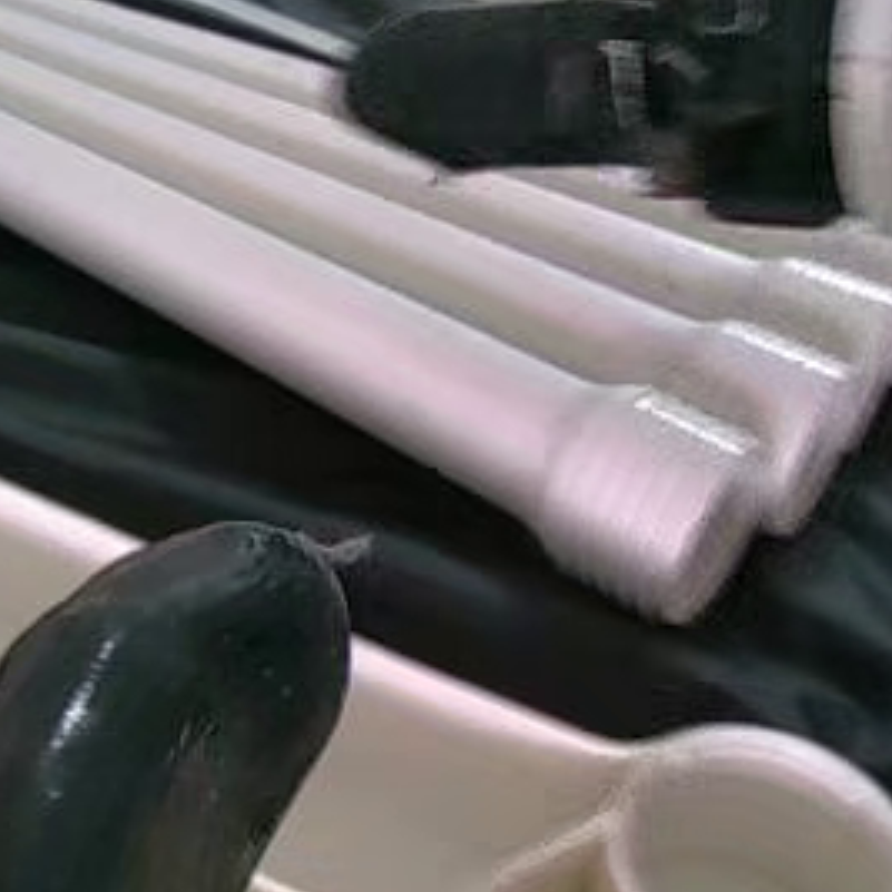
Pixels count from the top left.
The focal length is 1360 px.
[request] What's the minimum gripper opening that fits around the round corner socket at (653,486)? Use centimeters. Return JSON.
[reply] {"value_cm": 5.3}
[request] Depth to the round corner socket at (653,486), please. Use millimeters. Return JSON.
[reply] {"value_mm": 308}
